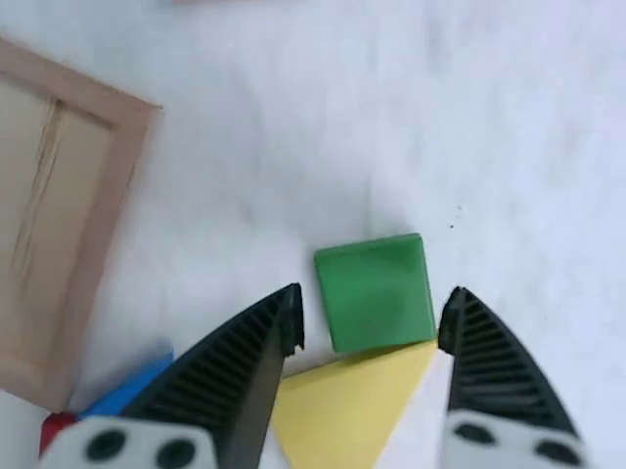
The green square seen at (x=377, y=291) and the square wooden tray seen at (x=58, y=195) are twelve centimetres apart.
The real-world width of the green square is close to four centimetres.
